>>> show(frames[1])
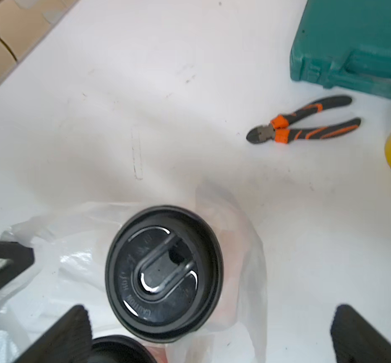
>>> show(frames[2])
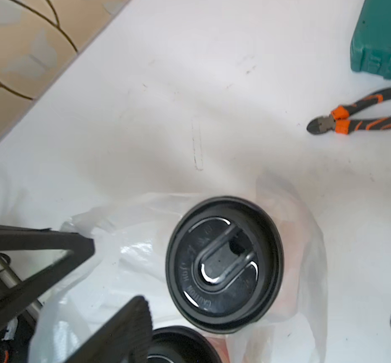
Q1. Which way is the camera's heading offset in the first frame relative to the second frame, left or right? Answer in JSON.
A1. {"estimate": "right"}

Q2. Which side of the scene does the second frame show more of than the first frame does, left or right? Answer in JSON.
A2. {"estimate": "left"}

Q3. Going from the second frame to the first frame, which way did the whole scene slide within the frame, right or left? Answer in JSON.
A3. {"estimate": "left"}

